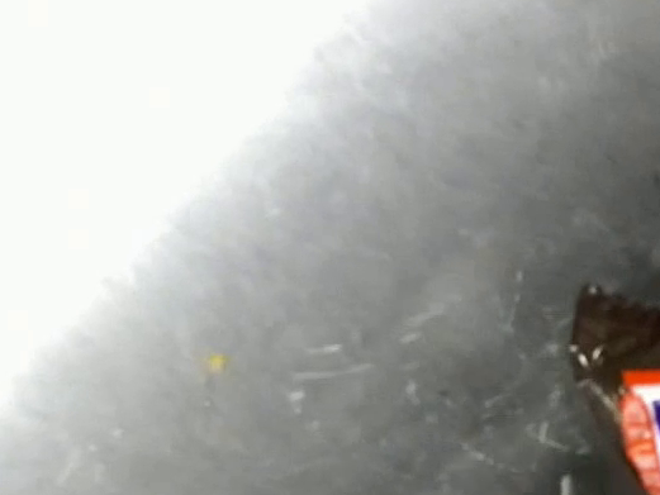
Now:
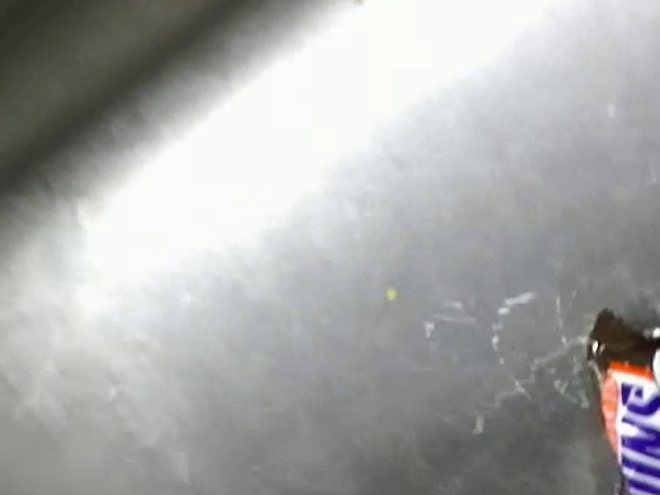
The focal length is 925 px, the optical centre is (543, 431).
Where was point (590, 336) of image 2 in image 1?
[569, 338]
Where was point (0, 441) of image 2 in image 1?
out of view
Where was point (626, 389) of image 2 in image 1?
out of view
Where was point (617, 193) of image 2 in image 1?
[547, 88]
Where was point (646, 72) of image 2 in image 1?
out of view
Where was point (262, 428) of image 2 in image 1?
out of view
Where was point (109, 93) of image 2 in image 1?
out of view
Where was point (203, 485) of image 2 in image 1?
out of view
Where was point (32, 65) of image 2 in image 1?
out of view
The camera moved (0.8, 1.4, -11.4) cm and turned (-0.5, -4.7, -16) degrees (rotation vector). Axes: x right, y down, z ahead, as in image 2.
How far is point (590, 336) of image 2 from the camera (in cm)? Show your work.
Same point in image 1: (569, 338)
Lens distortion: small
With the camera's turn undone = (569, 338) rotated by (0.5, 4.7, 16) degrees = (670, 351)
Parallax in x = 670 - 590 = 80 px
Pixels from centre = 670 - 543 = 127 px
Depth = (focal length × move right - pixels from centre × move ahead) / parallax = (925 × 0.8 - 127 × (-11.4)) / 80 = (740 - (-1447.8)) / 80 = 2187.8 / 80 = 27.3 cm
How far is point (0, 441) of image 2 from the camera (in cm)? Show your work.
Same point in image 1: out of view, so can't triangulate
Estimated depth ≈ 30.2 cm
